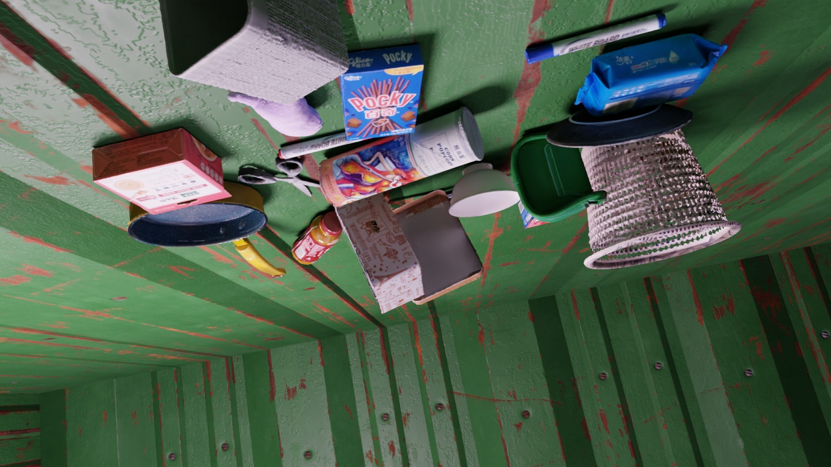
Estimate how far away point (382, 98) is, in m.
0.649
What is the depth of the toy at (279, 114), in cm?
64.5
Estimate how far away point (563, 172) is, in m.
0.837
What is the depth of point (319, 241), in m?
1.058
